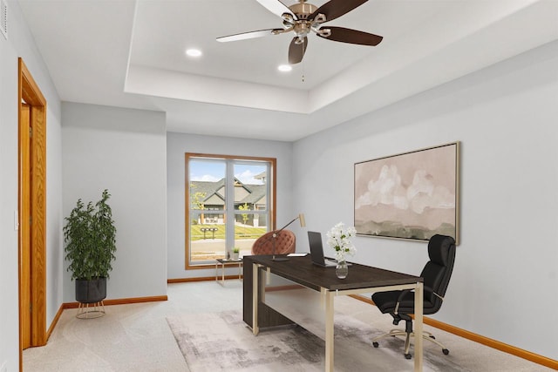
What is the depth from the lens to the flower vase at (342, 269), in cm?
304.7
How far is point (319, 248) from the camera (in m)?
3.646
